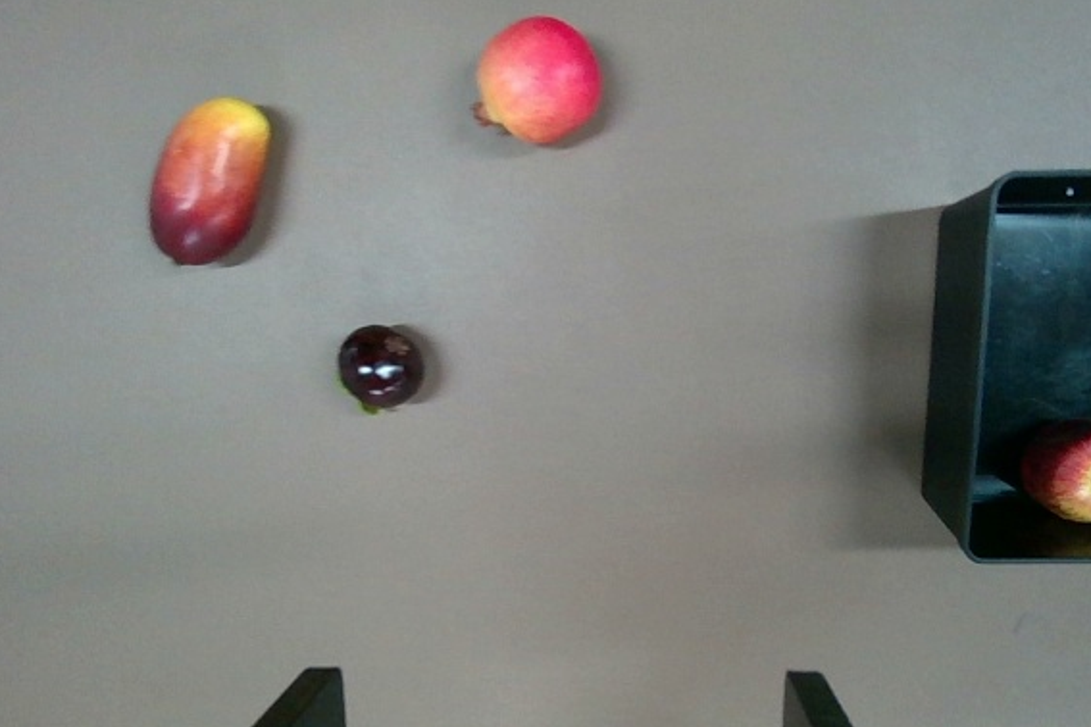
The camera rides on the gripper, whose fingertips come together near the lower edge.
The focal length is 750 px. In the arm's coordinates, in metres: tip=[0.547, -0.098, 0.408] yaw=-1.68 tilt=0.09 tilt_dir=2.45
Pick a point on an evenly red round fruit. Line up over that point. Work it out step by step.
Evenly red round fruit: at (537, 72)
Going straight down, the gripper lands at: (623, 420)
Gap right in the image ≈ -0.046 m
Gap up in the image ≈ 0.230 m
Image right, in the arm's axes = (cos(yaw), sin(yaw)) = (cos(-1.68), sin(-1.68)) = (-0.109, -0.994)
Image up, in the arm's axes = (-sin(yaw), cos(yaw)) = (0.994, -0.109)
Move = gap right × image right + gap up × image up = -0.046 × (-0.109, -0.994) + 0.230 × (0.994, -0.109) = (0.234, 0.021) m
New position = tip + move = (0.547, -0.098) + (0.234, 0.021) = (0.781, -0.077) m
Length of the move = √(0.234² + 0.021²) = 0.235 m
Lined up to begin with (within 0.02 m)? 0.235 ≥ 0.02, so no
